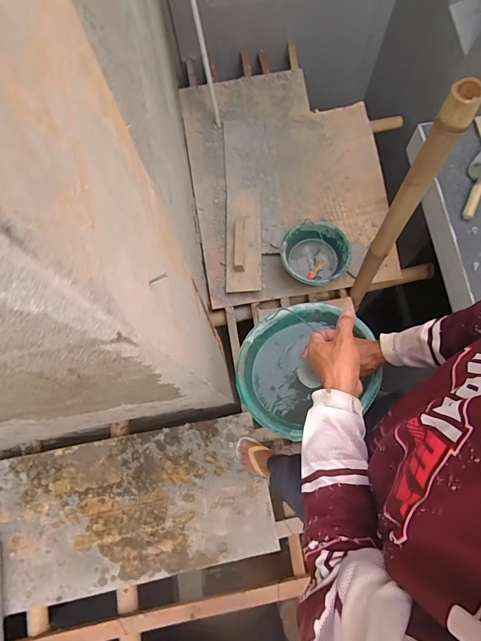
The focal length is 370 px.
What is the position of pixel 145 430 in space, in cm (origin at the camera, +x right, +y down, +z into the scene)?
(-35.6, 41.7, 137.3)

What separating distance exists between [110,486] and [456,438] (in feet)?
4.295

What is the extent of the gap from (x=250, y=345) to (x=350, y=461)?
13.94 inches

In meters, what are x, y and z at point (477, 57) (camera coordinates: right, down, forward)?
(0.762, -0.841, 1.196)

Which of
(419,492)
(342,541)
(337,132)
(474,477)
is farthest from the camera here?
(337,132)

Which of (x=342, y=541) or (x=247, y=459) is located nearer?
(x=342, y=541)

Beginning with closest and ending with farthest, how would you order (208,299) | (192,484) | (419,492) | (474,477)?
(474,477) < (419,492) < (192,484) < (208,299)

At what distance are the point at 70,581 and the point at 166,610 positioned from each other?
0.336 meters

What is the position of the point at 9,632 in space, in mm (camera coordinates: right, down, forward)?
(-736, 1000, 1145)

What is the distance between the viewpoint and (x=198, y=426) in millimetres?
1357

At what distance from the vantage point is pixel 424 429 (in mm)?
306

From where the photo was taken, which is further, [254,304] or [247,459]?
[254,304]

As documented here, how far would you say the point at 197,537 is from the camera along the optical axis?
123.1cm

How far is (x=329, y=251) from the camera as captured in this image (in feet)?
4.849

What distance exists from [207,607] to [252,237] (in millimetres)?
1375

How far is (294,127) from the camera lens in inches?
69.59

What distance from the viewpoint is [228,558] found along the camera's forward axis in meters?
1.214

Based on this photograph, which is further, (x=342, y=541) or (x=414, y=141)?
(x=414, y=141)

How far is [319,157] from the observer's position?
170.9 cm

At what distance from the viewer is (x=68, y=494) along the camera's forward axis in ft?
4.211

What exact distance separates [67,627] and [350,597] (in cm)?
139.4

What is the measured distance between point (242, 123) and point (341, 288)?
922 millimetres

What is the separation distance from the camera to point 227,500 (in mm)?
1271
